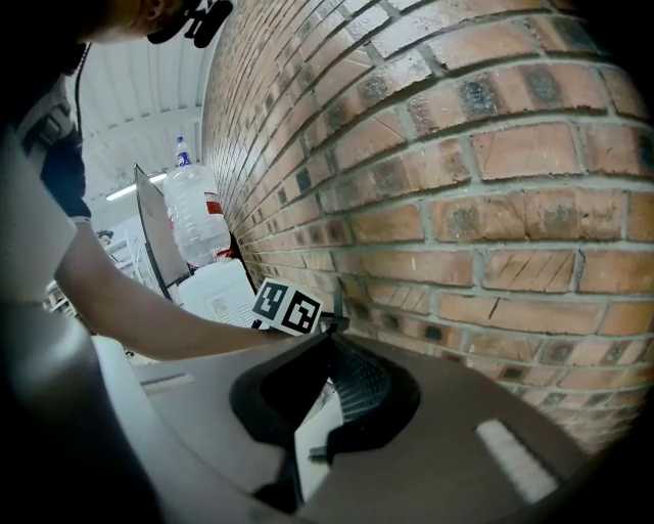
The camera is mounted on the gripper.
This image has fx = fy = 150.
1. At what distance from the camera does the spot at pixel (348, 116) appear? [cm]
17.5 cm
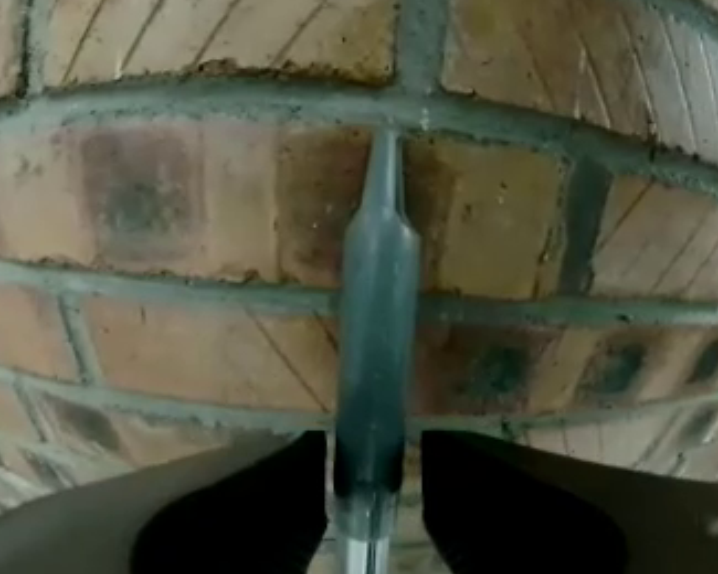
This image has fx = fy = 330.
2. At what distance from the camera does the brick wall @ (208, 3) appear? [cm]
7.0 cm
